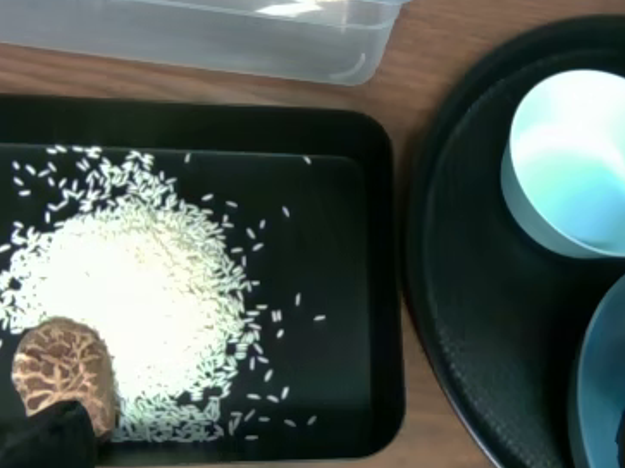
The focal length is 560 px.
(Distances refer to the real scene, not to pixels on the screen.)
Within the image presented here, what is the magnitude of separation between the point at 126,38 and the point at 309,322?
0.662ft

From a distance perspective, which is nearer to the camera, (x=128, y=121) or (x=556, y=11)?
(x=128, y=121)

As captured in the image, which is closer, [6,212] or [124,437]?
[124,437]

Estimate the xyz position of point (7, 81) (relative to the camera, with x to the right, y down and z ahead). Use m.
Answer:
(-0.187, -0.094, 0.358)

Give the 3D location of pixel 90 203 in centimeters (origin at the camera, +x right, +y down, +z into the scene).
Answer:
(-12.6, -1.7, 33.2)

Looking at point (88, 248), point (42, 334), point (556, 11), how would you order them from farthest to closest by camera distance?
point (556, 11)
point (88, 248)
point (42, 334)

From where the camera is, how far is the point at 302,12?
0.991 feet

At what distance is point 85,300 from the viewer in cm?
31.4

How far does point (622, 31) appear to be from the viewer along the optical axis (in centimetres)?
38.7

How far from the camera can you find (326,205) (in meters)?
0.342

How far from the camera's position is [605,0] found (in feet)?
1.359

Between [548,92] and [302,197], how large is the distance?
0.536 ft

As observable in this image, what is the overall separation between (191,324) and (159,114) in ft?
0.397

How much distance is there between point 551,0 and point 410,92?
0.147 metres

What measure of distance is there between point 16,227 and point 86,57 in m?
0.119

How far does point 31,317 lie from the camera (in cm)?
30.9

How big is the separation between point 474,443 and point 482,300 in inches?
3.18

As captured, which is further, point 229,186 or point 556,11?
point 556,11

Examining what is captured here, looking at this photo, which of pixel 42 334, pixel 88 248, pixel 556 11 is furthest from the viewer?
pixel 556 11

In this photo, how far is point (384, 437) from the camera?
0.947 feet

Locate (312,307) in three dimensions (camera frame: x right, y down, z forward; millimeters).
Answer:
(1, 42, 321)

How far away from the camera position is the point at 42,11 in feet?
1.073

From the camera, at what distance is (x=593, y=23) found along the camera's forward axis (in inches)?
15.22
